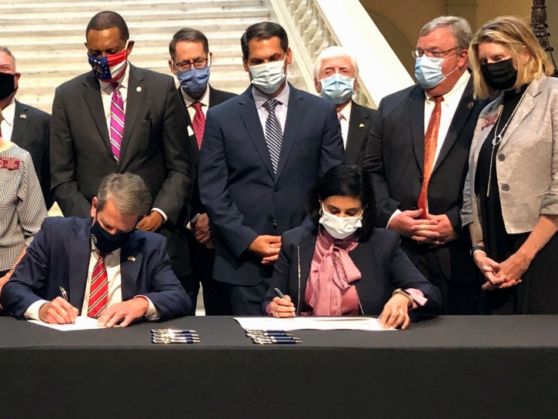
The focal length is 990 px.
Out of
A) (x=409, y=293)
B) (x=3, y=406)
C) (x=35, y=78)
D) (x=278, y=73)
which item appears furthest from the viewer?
(x=35, y=78)

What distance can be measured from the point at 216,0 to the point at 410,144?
5.87 m

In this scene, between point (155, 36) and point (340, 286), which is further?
point (155, 36)

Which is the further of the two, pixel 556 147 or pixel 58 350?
pixel 556 147

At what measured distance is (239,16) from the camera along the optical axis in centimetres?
942

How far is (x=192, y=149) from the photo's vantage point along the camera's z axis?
4.87m

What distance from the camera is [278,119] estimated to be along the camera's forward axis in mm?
4365

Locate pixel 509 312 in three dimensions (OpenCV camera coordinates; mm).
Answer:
(913, 406, 3934)

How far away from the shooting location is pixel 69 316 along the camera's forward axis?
3265mm

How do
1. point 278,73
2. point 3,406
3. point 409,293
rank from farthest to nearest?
1. point 278,73
2. point 409,293
3. point 3,406

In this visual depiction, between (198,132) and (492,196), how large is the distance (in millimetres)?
1657

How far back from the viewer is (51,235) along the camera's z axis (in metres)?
3.71

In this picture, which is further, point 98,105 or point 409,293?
point 98,105

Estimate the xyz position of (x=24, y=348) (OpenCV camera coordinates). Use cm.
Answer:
(-72, 40, 280)

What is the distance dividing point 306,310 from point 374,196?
50 cm

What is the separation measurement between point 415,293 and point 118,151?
64.2 inches

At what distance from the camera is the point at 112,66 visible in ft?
14.5

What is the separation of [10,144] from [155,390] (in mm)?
1906

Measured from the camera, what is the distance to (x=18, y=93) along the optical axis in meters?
8.00

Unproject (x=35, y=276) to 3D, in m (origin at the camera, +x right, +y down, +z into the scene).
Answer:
(-0.92, 0.25, 3.71)

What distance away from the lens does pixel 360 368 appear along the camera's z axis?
282 cm

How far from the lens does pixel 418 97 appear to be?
440 centimetres

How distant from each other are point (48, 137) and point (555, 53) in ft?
28.0
